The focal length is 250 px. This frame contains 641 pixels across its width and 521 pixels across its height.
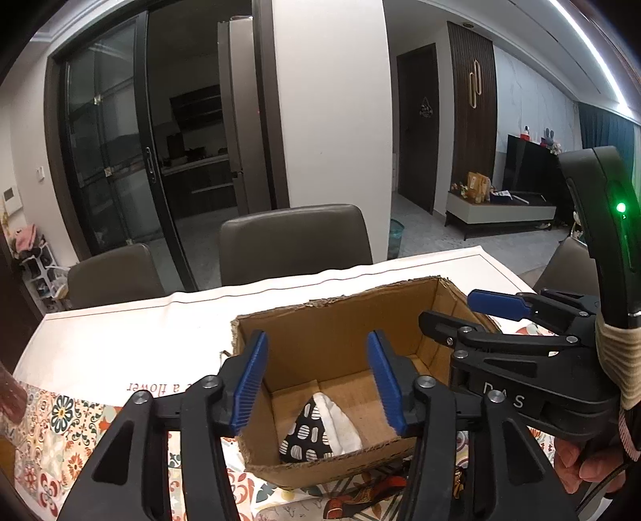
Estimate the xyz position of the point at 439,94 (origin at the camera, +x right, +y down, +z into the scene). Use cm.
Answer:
(128.5, -187.7, 185.2)

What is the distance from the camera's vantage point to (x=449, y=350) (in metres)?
0.26

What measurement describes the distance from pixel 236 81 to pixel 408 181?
8.671ft

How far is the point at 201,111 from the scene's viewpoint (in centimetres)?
245.1

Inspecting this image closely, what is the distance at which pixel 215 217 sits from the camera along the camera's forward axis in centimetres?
292.5

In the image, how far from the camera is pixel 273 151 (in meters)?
1.10

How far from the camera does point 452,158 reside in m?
2.02

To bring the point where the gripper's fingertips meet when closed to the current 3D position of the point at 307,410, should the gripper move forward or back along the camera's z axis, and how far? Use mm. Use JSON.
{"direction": "forward", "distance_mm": 94}

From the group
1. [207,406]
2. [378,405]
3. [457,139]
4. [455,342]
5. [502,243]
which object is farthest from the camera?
[502,243]

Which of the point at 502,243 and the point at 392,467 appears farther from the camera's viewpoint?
the point at 502,243

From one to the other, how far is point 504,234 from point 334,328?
2909mm

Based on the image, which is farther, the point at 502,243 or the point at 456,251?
the point at 502,243

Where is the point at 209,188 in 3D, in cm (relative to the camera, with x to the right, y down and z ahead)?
(-138.9, -107.7, 281.7)

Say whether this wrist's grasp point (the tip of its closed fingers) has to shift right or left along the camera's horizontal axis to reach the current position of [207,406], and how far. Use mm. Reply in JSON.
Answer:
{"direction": "left", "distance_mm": 36}

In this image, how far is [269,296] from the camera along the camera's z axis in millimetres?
484

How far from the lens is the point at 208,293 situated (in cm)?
50.1

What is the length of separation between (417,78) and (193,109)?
284.4cm

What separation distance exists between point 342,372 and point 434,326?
0.640ft

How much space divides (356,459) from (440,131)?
2.85 metres

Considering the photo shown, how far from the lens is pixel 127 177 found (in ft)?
3.49

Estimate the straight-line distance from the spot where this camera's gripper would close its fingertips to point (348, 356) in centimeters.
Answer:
17.7

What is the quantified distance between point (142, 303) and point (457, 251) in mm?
811

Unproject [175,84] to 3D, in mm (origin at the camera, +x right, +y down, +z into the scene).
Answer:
(-1828, -2423, 2069)

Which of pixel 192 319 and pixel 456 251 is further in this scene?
pixel 456 251

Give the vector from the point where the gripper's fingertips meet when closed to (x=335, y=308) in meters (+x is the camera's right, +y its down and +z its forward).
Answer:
(0.018, 0.001, 0.110)

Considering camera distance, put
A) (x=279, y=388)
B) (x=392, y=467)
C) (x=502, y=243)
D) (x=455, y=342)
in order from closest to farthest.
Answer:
(x=455, y=342) < (x=392, y=467) < (x=279, y=388) < (x=502, y=243)

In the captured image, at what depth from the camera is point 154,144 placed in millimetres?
1003
